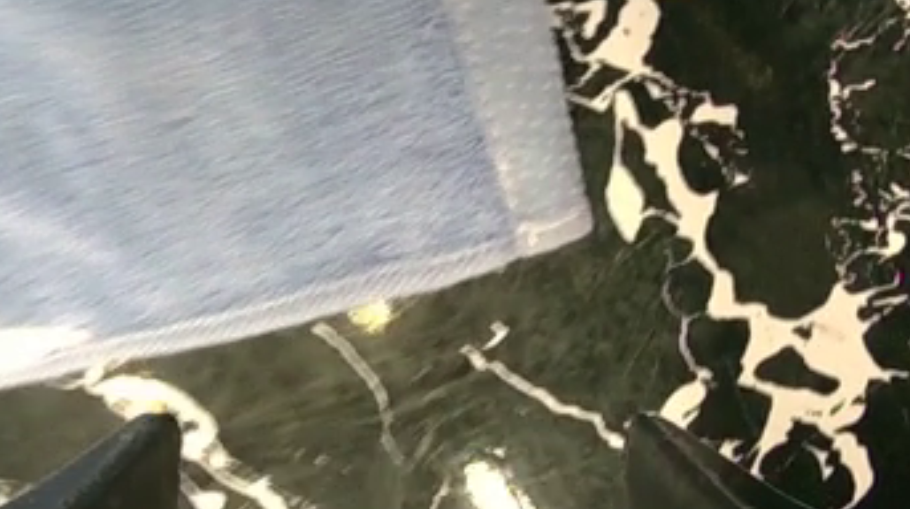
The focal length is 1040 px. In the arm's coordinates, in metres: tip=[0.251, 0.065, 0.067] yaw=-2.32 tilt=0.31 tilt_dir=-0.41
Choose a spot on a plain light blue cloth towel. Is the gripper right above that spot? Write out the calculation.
Plain light blue cloth towel: pixel (38, 17)
Going straight down, the gripper lands at: (435, 235)
Offset right in the picture ≈ -0.071 m
Offset up in the picture ≈ 0.041 m
Picture right, in the arm's axes = (cos(yaw), sin(yaw)) = (cos(-2.32), sin(-2.32)) = (-0.681, -0.732)
Picture up, in the arm's axes = (-sin(yaw), cos(yaw)) = (0.732, -0.681)
Move = offset right × picture right + offset up × picture up = -0.071 × (-0.681, -0.732) + 0.041 × (0.732, -0.681) = (0.078, 0.024) m
Goal = tip + move = (0.251, 0.065) + (0.078, 0.024) = (0.329, 0.089) m
Distance to move = √(0.078² + 0.024²) = 0.082 m
Lined up (within 0.02 m)? 0.082 ≥ 0.02, so no
